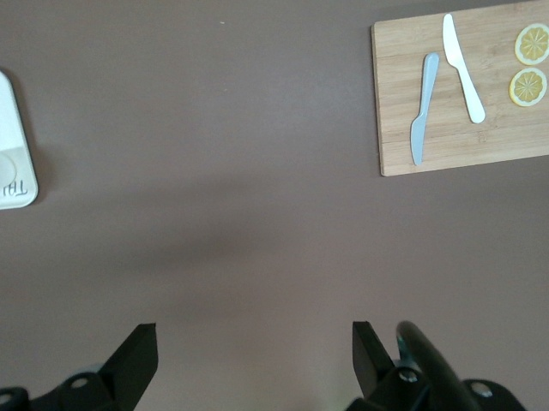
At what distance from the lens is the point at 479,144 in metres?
0.546

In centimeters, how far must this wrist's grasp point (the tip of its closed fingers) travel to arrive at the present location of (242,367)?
52.8

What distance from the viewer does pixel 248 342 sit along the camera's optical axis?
61.7 centimetres

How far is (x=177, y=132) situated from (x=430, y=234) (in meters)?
0.468

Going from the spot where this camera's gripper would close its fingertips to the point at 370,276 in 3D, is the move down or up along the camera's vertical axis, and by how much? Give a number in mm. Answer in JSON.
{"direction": "down", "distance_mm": 66}

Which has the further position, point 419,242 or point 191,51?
point 419,242

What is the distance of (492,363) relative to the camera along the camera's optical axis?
0.646 meters

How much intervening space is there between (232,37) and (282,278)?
40.8 centimetres

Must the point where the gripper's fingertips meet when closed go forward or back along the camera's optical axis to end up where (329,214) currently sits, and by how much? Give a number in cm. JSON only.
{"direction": "forward", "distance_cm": 40.9}

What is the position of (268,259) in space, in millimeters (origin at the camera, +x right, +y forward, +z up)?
(-15, 586, -93)

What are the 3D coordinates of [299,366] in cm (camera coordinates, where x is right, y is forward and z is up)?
(4.5, 63.1, -30.7)

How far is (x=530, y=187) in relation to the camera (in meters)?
0.575

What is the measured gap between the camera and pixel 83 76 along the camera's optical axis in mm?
514

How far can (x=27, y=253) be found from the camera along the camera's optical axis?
0.568 meters

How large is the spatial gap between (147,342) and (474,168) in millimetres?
595

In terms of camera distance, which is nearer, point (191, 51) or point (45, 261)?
point (191, 51)

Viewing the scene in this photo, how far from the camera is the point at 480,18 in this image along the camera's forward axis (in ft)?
1.675

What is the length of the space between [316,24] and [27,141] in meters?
0.498

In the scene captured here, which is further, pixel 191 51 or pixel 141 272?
pixel 141 272

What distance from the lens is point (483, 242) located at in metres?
0.593

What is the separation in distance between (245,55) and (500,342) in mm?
706

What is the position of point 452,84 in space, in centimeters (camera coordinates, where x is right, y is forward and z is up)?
(28.2, 52.7, 19.7)

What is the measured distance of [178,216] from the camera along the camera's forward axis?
0.565 meters

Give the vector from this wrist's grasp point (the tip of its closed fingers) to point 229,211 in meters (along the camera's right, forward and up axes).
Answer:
(-0.069, 0.402, 0.053)

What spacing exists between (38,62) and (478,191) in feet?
2.457
